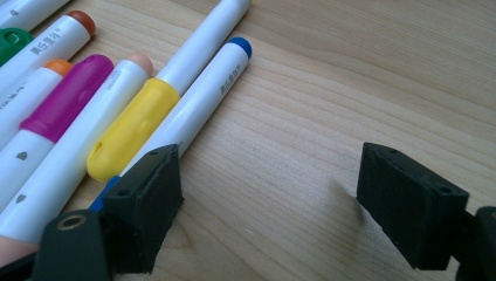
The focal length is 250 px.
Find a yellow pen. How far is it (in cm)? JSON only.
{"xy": [119, 143], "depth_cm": 9.9}
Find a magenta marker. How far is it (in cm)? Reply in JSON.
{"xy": [43, 127], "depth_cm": 10.1}
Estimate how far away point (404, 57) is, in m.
0.149
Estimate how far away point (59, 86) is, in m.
0.110
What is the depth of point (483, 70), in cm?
14.6
